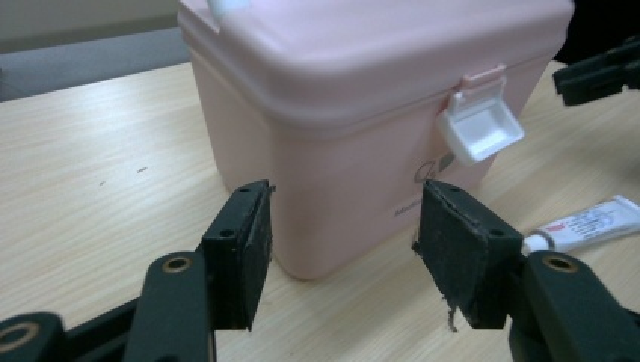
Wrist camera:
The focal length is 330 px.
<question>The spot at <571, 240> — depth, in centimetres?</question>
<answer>23.4 centimetres</answer>
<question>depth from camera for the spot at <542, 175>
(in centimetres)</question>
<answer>32.0 centimetres</answer>
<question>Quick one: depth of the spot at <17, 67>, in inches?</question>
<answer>69.6 inches</answer>
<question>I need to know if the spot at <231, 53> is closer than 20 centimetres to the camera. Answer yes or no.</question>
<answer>yes</answer>
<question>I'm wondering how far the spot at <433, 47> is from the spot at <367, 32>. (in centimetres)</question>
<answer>3.2 centimetres</answer>
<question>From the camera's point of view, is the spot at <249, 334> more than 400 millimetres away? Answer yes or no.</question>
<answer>no</answer>
